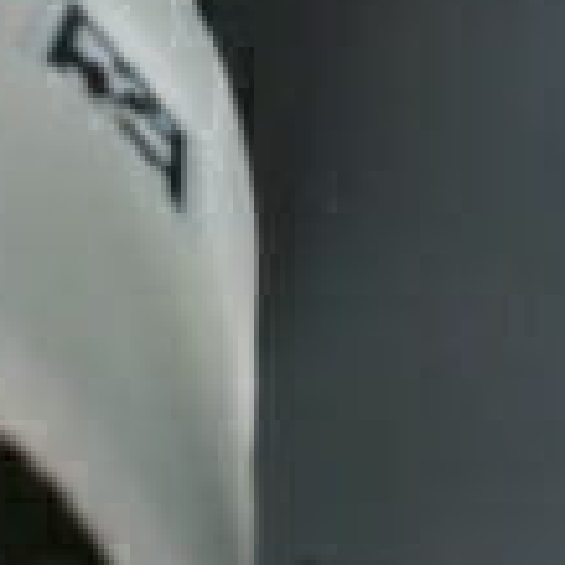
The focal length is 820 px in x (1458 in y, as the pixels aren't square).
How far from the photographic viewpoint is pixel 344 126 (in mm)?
165

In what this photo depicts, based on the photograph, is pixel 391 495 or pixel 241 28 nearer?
pixel 241 28

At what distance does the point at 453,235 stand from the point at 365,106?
0.024 metres

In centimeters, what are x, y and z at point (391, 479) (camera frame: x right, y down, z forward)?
(2.3, 2.3, 18.0)

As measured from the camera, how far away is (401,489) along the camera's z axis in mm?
181

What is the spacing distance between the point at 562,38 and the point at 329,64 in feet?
0.151

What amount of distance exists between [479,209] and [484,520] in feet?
0.129

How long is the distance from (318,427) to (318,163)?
0.032 metres

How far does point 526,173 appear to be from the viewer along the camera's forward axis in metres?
0.173

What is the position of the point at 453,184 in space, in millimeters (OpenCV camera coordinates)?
(34, -11, 170)

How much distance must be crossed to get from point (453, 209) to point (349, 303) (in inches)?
0.92

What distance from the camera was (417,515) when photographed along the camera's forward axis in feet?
0.598

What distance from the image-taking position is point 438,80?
0.546 ft

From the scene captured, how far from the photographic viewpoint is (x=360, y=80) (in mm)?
164

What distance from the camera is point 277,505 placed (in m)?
0.177

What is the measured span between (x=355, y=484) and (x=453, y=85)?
5.1 cm

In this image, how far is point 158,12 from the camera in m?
0.112

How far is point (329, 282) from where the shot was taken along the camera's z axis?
17.0 centimetres

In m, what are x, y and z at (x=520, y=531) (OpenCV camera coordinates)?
(0.051, 0.030, 0.187)
